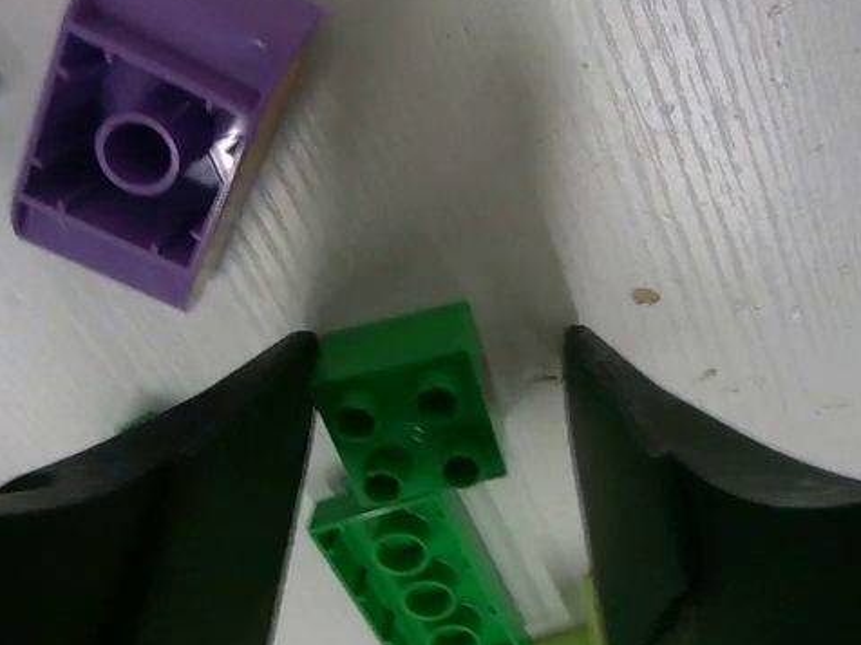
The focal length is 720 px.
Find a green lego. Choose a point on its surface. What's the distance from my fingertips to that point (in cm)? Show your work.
Where the fingertips would meet: pixel (439, 345), depth ≈ 14.9 cm
Green lego: pixel (418, 573), depth ≈ 16.4 cm
Ahead = object depth - fingertip depth = 16.4 - 14.9 = 1.5 cm
Right of the fingertips ≈ -0.5 cm
Down from the fingertips ≈ 5.5 cm
Distance = √(ahead² + right² + down²) = √(1.5² + (-0.5)² + 5.5²) = 5.7 cm
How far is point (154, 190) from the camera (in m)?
0.115
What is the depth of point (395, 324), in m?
0.146
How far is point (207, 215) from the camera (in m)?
0.122
